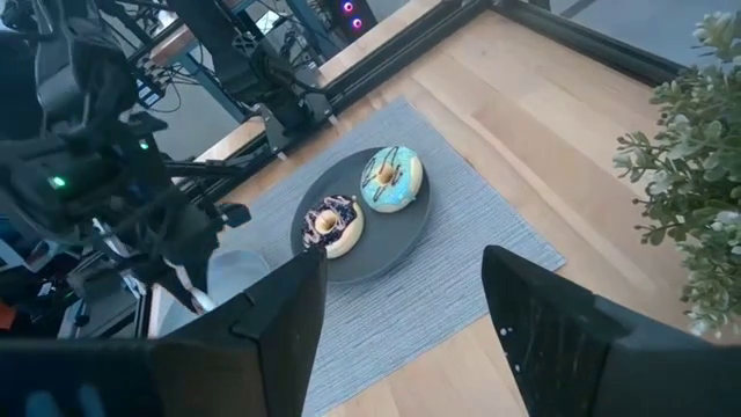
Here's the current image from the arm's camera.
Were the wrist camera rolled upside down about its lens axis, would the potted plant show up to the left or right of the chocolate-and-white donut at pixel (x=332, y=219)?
left
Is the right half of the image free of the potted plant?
no
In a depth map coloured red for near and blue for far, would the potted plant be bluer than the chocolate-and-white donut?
no
